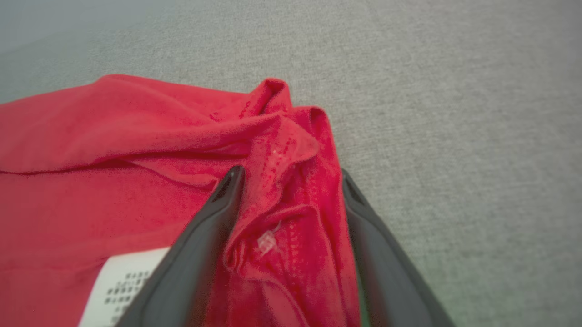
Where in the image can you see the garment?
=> (114, 149)
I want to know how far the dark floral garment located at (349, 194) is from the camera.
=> I don't see the dark floral garment anywhere in the frame.
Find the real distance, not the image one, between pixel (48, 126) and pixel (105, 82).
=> 4.2 cm
